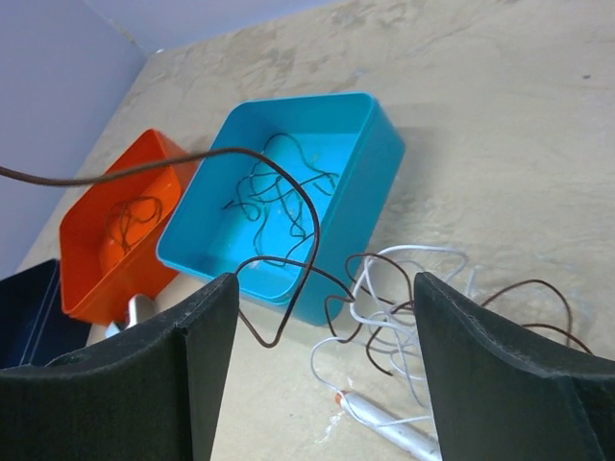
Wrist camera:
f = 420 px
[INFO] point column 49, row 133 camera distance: 78.1 cm
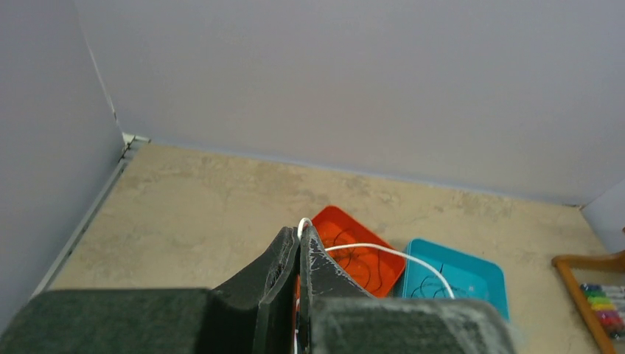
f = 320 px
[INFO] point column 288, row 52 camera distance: 56.8 cm
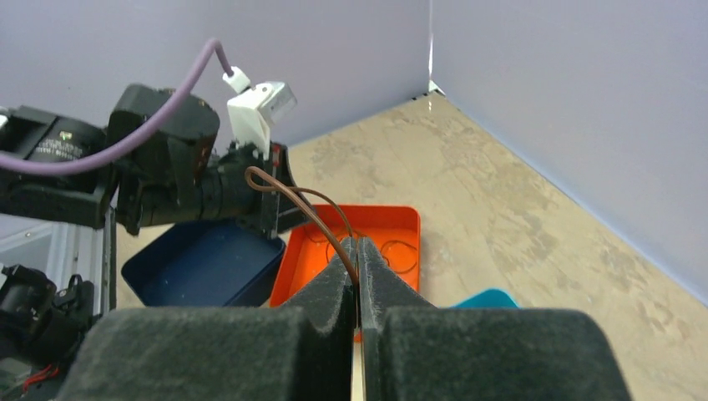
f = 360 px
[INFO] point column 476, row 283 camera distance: 49.8 cm
